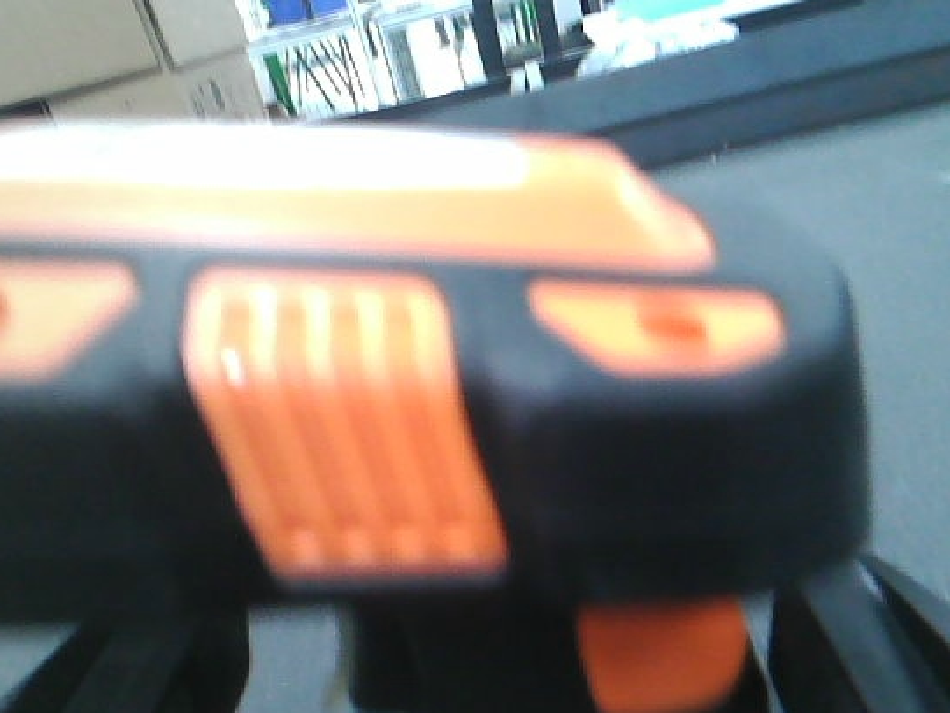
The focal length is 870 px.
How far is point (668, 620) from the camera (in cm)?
8.1
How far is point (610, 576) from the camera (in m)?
0.063
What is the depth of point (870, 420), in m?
0.333
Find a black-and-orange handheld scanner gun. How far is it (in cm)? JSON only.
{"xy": [259, 362], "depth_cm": 5.7}
